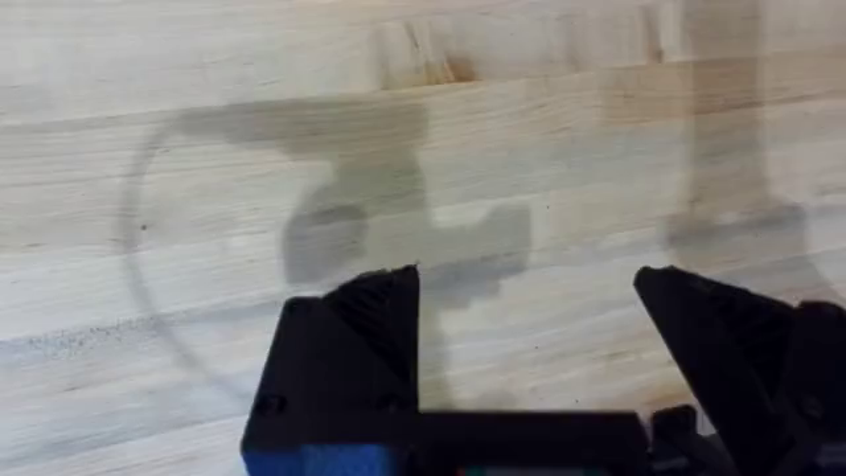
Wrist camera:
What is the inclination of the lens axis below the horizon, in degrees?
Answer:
74
